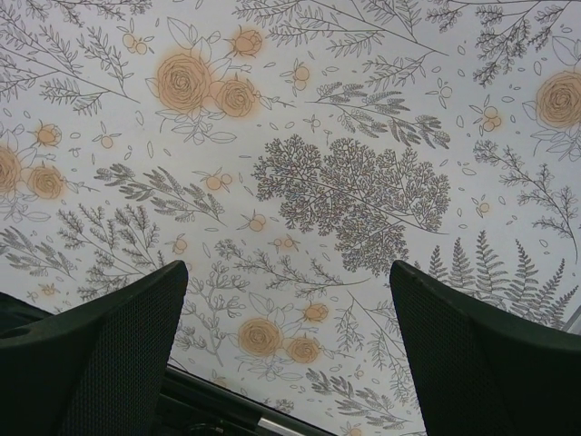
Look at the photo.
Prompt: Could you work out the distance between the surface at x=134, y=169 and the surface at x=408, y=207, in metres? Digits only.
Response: 0.220

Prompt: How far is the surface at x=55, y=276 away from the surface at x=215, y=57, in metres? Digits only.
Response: 0.232

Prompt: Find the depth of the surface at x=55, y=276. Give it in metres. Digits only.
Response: 0.311

